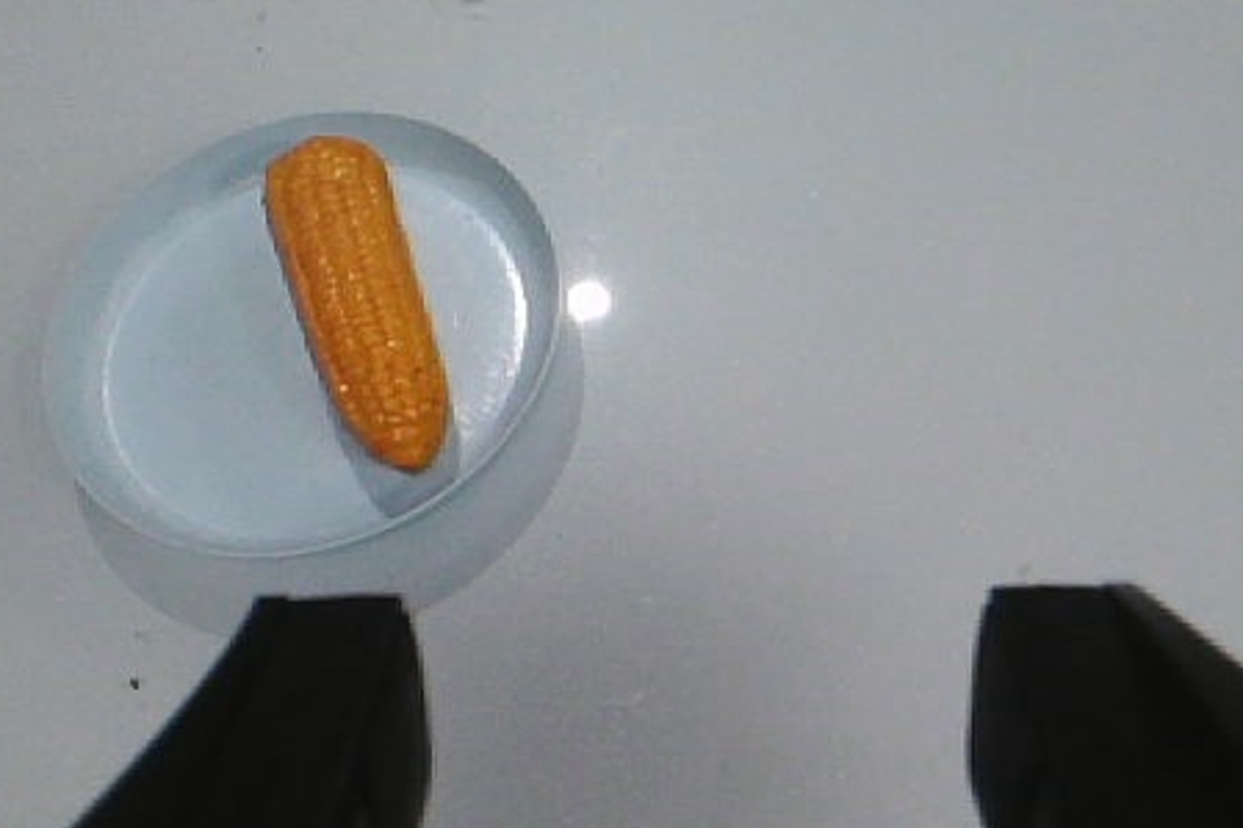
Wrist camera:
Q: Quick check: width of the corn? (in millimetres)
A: 41 mm.
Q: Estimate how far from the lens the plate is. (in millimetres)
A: 492 mm.
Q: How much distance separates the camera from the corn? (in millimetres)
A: 458 mm.
